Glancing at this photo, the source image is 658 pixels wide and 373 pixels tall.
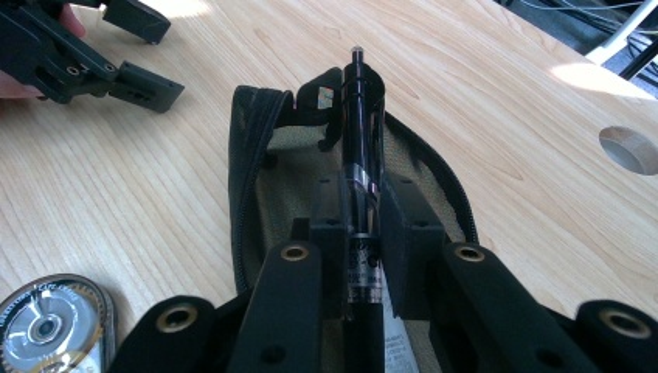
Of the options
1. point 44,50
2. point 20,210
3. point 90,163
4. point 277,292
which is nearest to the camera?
point 277,292

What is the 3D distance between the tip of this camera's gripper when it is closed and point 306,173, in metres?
0.11

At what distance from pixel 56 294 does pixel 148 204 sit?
0.06 m

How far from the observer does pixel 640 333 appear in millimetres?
54

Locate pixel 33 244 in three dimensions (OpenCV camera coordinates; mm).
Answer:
(-157, 31, 178)

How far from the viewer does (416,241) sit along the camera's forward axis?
0.247 ft

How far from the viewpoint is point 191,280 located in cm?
17.8

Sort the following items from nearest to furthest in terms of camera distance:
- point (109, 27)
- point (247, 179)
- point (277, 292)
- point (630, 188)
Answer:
point (277, 292) → point (247, 179) → point (630, 188) → point (109, 27)

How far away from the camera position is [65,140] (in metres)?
0.21

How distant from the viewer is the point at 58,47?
0.578 ft

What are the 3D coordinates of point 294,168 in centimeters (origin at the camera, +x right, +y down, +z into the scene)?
(-2.2, -1.1, 21.9)

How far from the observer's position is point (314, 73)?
10.81 inches

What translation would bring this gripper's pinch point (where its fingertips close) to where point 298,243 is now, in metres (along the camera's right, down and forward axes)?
(-0.015, 0.006, -0.036)

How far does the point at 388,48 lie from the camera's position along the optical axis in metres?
0.30

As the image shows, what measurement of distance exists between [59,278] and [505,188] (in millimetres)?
264

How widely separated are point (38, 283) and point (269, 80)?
190 millimetres

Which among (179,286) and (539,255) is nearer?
(179,286)

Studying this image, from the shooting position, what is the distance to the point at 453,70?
11.70 inches

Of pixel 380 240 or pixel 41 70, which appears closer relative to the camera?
pixel 380 240

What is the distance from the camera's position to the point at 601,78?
31.7 cm

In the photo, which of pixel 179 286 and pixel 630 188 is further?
pixel 630 188

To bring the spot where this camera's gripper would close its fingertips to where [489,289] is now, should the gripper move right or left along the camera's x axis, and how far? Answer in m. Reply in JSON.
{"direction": "right", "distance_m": 0.020}

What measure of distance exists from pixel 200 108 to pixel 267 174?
77 millimetres

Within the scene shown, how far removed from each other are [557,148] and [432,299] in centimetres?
24.7

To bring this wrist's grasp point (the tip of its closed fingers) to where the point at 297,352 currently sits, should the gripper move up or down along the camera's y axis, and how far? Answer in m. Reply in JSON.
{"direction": "down", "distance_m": 0.018}

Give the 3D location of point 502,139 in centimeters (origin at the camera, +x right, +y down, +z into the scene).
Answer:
(13.4, -3.6, 25.9)

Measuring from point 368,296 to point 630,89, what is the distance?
36.9cm
